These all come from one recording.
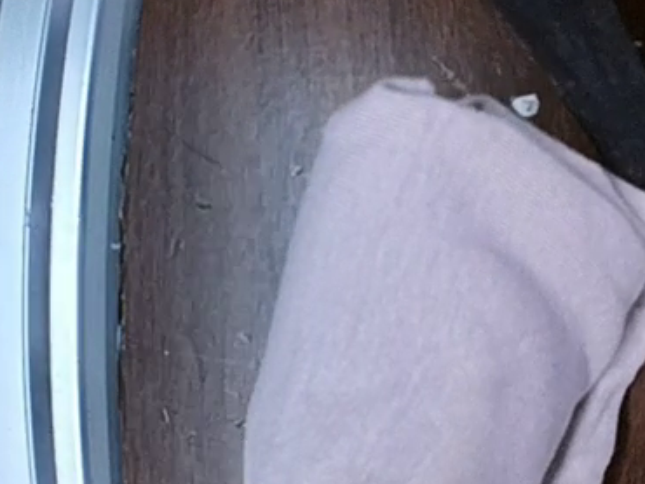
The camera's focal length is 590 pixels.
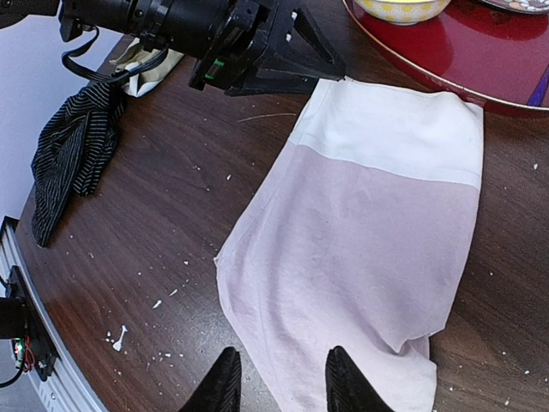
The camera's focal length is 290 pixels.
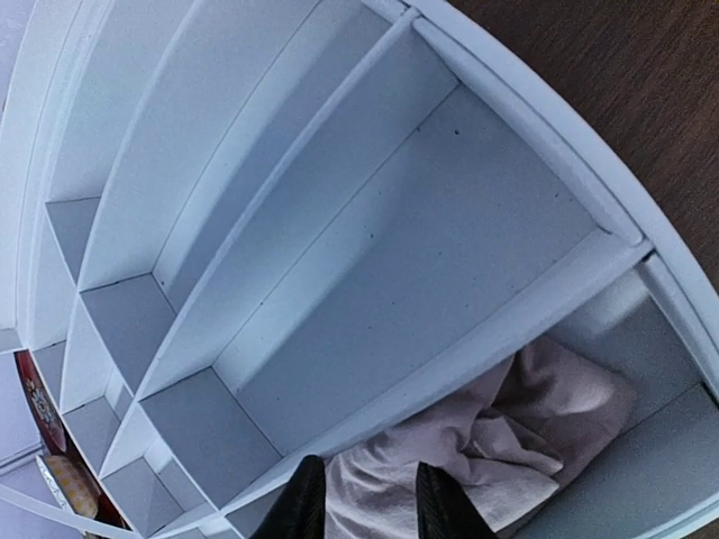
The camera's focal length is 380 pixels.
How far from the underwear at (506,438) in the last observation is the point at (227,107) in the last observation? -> 13.7 cm
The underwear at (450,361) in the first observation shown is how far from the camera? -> 8.0 cm
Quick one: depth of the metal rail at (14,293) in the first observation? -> 13.6 cm
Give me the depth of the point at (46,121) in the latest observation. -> 12.5 cm
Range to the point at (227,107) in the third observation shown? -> 12.4 cm
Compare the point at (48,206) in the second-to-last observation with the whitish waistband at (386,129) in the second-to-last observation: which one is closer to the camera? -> the whitish waistband at (386,129) in the second-to-last observation
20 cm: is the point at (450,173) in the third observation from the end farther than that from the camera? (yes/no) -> no
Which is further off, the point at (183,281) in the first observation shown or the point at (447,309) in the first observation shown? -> the point at (183,281) in the first observation shown
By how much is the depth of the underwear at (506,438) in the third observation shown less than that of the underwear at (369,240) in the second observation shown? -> 10.9 cm
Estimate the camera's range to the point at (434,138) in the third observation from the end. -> 8.2 cm
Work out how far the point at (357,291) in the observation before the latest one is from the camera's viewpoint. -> 18.5 cm
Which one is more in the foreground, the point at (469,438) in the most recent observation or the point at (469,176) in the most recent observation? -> the point at (469,438) in the most recent observation
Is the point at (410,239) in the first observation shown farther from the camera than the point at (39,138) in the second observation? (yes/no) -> no
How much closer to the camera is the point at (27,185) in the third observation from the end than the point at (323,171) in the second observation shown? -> 7.7 cm
